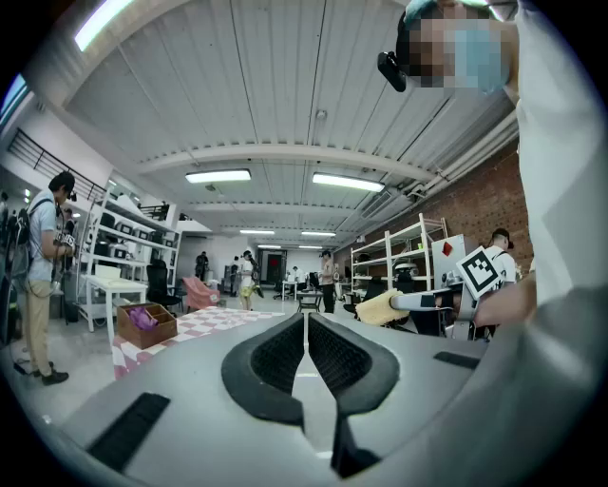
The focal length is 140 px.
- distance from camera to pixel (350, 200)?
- About 3.43 m
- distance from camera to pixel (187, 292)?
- About 2.27 m
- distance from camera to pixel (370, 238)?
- About 4.95 m
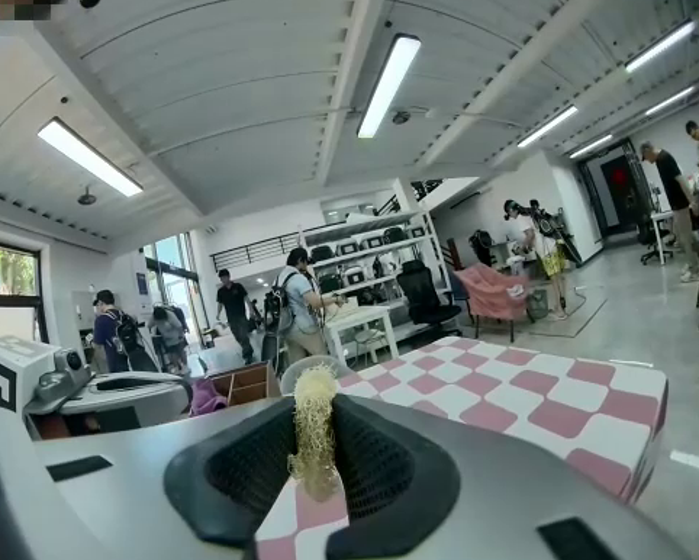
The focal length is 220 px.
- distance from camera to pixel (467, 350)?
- About 0.56 m
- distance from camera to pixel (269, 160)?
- About 2.56 m
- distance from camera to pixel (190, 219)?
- About 2.80 m
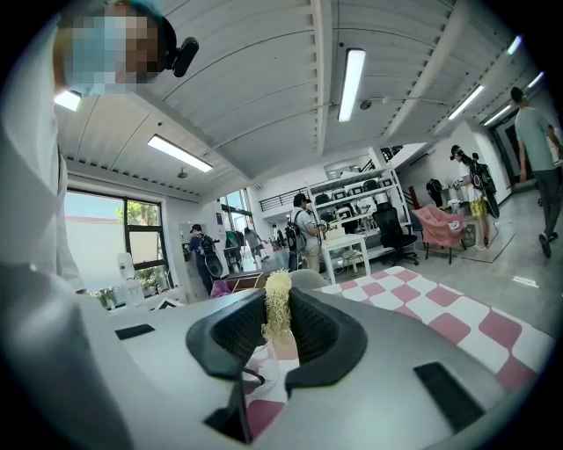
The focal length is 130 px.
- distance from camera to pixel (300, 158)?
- About 3.21 m
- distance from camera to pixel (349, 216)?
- About 2.52 m
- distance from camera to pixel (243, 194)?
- About 5.46 m
